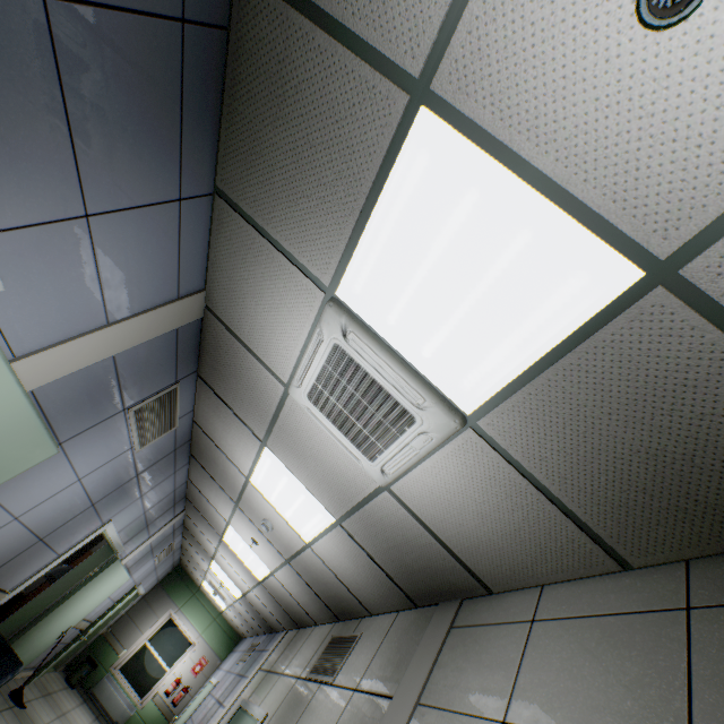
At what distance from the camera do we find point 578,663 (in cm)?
155

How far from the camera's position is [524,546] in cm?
202

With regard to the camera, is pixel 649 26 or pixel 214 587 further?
pixel 214 587

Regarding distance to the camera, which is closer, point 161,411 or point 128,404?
point 128,404

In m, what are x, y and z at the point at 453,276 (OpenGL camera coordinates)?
(0.38, 0.36, -1.53)

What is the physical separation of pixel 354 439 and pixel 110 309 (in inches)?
68.7

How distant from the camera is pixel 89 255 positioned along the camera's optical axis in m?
1.90

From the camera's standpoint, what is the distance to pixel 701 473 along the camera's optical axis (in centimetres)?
131

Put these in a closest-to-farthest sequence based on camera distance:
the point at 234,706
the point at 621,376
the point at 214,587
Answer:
the point at 621,376 → the point at 234,706 → the point at 214,587

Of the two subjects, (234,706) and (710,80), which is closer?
(710,80)

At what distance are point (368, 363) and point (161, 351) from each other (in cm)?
192

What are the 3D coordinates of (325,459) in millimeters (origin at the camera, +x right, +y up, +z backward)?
(-294, -783, -2896)

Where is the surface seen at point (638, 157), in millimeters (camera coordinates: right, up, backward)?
(785, 579, -1027)

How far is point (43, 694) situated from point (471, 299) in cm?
1113

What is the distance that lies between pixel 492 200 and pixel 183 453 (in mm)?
5012

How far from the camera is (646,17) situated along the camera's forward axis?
2.94ft

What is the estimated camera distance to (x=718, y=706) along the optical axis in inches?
42.7

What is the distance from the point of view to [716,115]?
91 centimetres

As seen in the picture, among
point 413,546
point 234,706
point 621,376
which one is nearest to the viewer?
point 621,376

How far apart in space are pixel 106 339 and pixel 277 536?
3.21 meters

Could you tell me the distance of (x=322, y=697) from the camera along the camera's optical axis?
11.0 ft

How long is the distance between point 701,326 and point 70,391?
3374 millimetres

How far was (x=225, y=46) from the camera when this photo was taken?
167 cm
